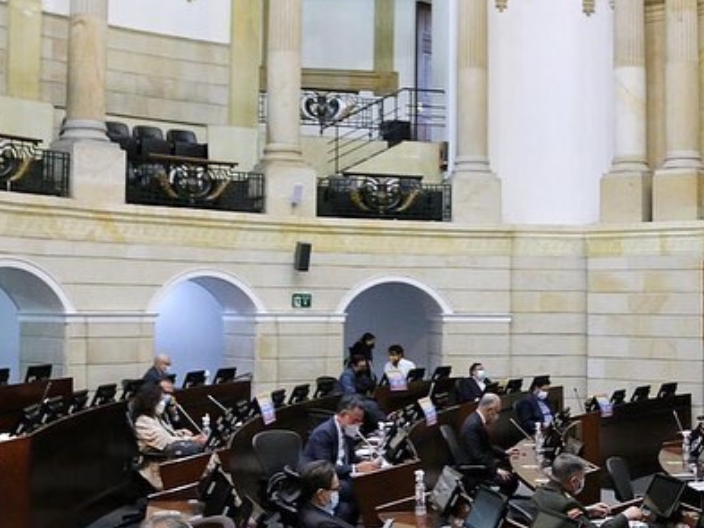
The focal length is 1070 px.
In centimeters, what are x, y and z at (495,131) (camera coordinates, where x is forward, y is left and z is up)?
(2079, -282, 260)

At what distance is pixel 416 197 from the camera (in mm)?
19649

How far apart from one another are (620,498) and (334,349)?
385 inches

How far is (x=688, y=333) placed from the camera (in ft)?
61.4

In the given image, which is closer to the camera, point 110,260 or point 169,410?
point 169,410

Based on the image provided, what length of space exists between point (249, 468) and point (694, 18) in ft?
44.2

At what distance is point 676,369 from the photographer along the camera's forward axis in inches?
742

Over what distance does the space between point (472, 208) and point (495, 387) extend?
5.31 m

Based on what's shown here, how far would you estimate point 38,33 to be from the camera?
65.2 feet

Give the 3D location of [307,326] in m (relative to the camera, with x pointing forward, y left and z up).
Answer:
(18.43, 0.76, -1.08)

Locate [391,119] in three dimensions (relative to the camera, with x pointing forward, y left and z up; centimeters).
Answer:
(2406, -90, 328)

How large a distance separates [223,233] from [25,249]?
344cm

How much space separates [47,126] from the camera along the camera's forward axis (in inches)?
756

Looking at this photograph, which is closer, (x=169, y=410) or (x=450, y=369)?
(x=169, y=410)

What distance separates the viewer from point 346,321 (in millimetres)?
22059

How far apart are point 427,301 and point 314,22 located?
323 inches

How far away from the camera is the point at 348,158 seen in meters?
21.9

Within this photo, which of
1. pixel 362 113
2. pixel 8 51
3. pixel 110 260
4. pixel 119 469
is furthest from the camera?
pixel 362 113

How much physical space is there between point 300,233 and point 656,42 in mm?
7948

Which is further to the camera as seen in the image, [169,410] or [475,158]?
[475,158]

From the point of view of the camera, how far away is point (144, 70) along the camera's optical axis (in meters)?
21.5

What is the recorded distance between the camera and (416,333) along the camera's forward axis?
21665 mm

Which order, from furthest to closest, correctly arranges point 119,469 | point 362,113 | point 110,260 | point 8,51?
point 362,113
point 8,51
point 110,260
point 119,469
